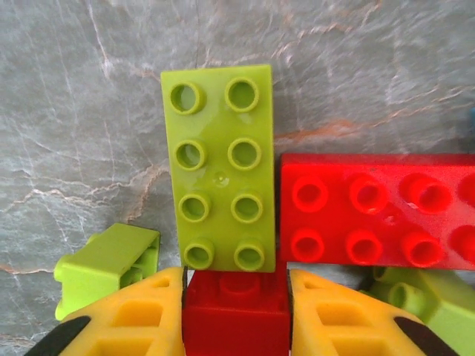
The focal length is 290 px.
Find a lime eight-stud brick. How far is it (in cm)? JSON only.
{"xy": [219, 167], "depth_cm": 8.6}
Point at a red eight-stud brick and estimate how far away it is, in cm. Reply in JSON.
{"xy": [375, 211], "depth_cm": 8.2}
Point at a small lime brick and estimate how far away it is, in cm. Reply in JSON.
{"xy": [107, 268], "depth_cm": 9.0}
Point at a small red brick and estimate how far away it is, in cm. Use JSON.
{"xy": [237, 319], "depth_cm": 7.7}
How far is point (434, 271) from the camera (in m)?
0.09
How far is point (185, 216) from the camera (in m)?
0.09
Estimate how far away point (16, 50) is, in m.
0.11
